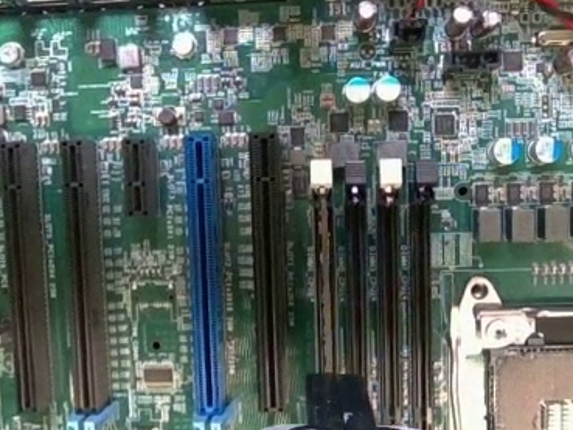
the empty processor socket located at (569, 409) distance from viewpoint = 7.8 inches
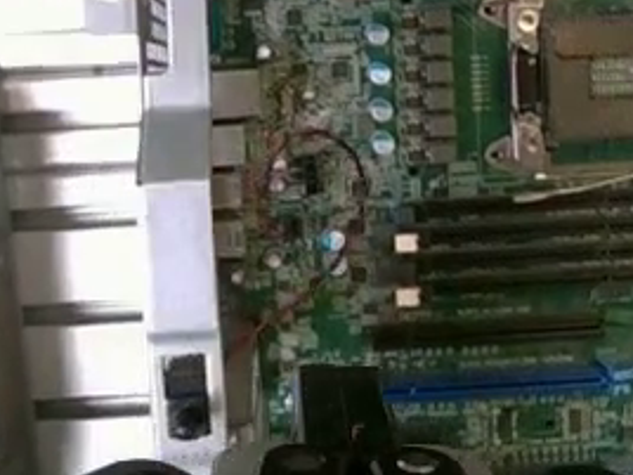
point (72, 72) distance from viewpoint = 14.5 inches
